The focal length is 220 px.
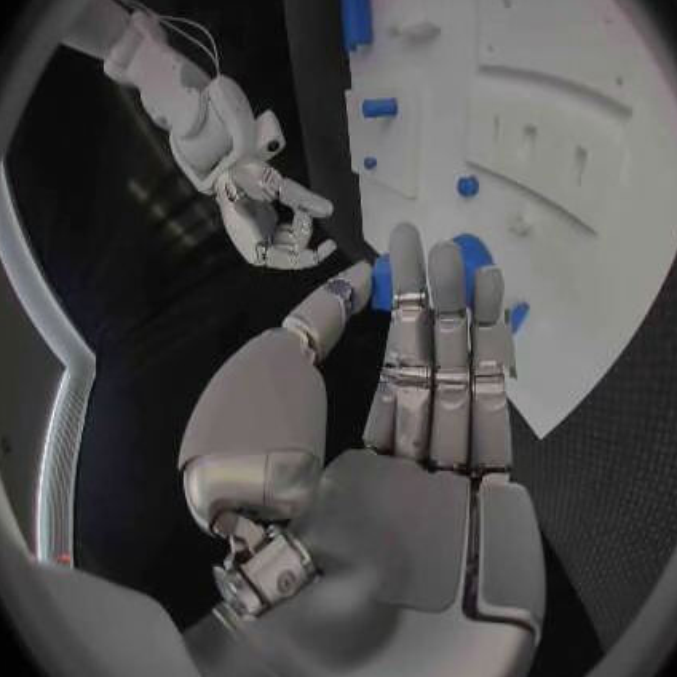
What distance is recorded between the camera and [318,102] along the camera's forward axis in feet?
1.147

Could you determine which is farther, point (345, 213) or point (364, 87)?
point (345, 213)

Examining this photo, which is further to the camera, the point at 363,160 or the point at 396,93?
the point at 363,160

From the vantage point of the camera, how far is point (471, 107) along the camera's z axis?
109mm

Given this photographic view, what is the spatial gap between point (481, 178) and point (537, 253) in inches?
2.66

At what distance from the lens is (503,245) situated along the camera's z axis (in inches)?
5.58

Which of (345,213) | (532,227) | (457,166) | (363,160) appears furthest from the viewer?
(345,213)

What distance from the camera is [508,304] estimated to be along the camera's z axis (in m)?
0.158

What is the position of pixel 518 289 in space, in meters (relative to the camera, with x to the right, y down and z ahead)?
(0.151, -0.032, 0.142)

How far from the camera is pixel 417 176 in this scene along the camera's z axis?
0.668 feet

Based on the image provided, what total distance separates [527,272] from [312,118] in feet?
1.693

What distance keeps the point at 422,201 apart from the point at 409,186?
0.021m

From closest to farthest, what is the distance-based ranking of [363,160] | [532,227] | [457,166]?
[532,227] < [457,166] < [363,160]

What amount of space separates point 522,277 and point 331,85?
15.36 inches

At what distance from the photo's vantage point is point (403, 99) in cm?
16.0

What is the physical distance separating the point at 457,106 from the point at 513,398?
0.760 ft

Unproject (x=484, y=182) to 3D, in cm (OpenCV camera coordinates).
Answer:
(11.9, -10.3, 13.5)

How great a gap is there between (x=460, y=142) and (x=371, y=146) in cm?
14.0

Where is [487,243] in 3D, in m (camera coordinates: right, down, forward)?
(0.132, -0.068, 0.157)

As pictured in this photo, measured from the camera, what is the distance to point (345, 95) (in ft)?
0.780

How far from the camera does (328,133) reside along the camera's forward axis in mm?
372

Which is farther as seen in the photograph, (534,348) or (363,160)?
(363,160)

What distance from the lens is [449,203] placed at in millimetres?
181
